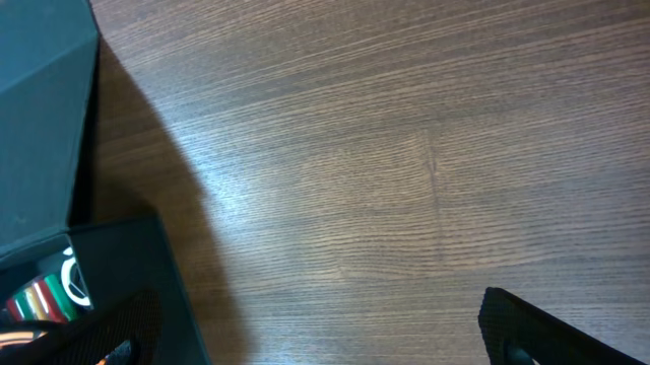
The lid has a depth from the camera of 11.8 inches.
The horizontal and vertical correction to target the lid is 10.0 inches to the left and 2.9 inches up.
